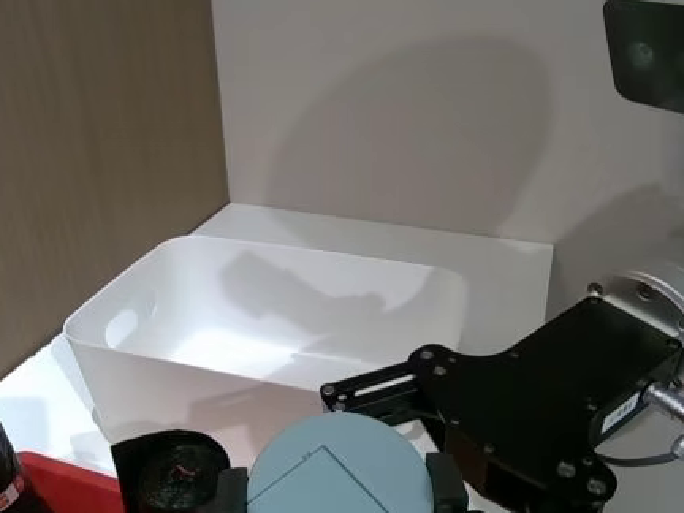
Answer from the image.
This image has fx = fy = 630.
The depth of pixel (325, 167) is 0.889 meters.
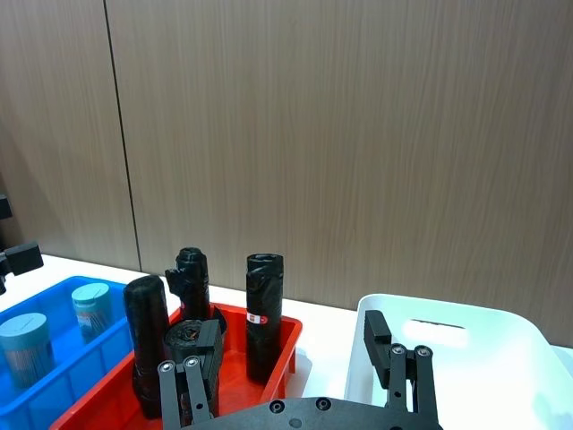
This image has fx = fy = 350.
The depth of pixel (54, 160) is 0.730 meters.
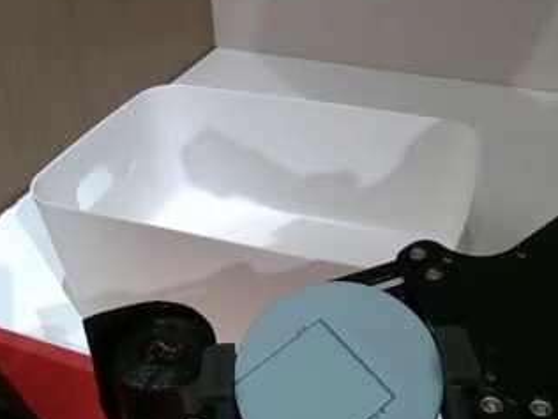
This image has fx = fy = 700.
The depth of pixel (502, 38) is 0.785 meters.
